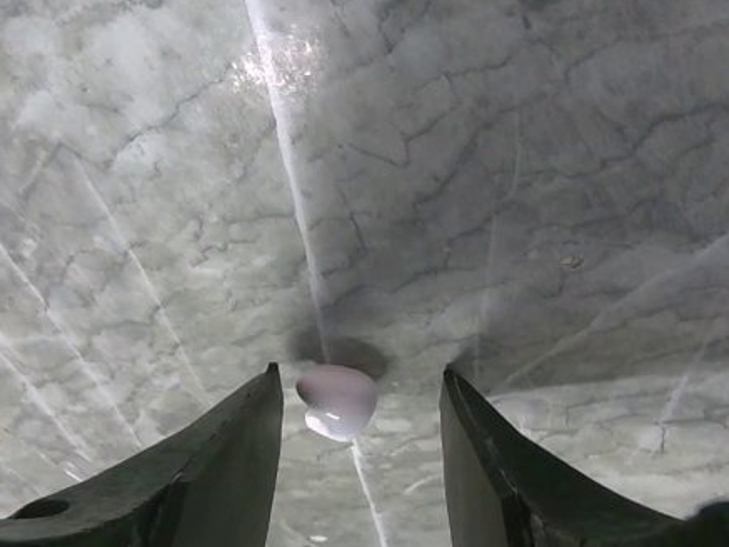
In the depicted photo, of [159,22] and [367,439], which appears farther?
[367,439]

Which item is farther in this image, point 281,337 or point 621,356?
point 281,337

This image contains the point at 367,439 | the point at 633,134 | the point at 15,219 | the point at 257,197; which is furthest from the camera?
the point at 367,439

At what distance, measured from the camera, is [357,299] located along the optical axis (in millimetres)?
134

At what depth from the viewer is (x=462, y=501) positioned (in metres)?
0.110

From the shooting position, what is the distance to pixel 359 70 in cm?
9.6

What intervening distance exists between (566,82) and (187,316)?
3.93 inches

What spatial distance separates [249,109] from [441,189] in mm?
33

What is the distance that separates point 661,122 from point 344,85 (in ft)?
0.148

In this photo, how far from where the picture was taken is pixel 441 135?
0.101 metres

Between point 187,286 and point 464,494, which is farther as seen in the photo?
point 187,286

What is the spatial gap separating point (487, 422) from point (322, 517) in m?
0.136

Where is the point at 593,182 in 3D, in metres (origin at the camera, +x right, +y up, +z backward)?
(0.035, 0.014, -0.100)

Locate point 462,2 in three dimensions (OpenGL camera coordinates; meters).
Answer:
(0.013, 0.035, -0.085)

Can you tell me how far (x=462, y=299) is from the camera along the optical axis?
0.126 metres

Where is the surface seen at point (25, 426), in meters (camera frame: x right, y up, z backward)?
(-0.117, -0.053, -0.227)

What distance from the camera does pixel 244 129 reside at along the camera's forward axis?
0.358 feet

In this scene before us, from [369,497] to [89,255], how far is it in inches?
4.43

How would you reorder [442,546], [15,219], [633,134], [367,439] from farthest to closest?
[442,546] → [367,439] → [15,219] → [633,134]

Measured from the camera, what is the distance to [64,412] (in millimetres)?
210

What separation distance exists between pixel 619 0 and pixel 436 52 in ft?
0.079

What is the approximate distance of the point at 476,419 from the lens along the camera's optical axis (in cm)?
11.0

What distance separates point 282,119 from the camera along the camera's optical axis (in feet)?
0.347
